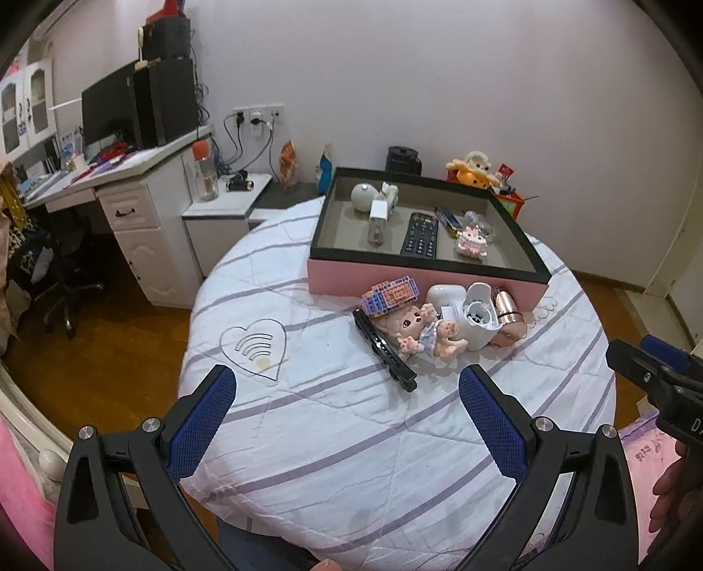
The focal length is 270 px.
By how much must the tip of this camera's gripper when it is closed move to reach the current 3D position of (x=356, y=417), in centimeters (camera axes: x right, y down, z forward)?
(0.9, 6.6, 6.6)

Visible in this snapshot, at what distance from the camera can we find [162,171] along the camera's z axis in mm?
757

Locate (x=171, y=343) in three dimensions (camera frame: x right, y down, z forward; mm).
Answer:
(-783, 248, 1021)

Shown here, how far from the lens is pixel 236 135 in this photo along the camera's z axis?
1.058 meters

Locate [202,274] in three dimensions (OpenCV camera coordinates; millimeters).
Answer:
(-694, -67, 1188)

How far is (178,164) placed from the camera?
2.787 feet

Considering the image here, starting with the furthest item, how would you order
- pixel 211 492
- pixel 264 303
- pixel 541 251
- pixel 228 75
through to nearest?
1. pixel 228 75
2. pixel 541 251
3. pixel 264 303
4. pixel 211 492

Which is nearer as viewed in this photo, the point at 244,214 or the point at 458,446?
the point at 458,446

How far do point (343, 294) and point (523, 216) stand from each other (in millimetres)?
1464

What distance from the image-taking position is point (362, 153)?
3.710 ft

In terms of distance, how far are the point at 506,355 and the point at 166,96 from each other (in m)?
1.260

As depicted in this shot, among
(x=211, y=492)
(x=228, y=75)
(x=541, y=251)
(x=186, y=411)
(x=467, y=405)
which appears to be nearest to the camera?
(x=186, y=411)

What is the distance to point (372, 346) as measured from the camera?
243 millimetres

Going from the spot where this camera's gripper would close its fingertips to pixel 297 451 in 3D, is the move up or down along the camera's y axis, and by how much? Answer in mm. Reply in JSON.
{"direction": "down", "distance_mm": 87}

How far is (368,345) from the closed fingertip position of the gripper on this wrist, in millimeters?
120

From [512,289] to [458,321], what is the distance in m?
0.101

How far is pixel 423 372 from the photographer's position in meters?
0.229

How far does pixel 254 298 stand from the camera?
27.7 centimetres

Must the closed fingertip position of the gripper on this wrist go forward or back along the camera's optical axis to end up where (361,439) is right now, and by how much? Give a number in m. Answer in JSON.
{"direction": "forward", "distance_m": 0.053}

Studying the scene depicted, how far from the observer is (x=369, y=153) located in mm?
1126

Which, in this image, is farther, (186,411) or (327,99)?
(327,99)

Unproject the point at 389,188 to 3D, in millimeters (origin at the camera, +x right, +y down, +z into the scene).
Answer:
(66, -148, 378)

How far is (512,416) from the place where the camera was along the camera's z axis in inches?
2.67

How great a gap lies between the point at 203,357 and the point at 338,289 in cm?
15.4

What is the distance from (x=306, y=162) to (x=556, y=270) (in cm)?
112.5

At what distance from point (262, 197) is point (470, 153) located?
89.9cm
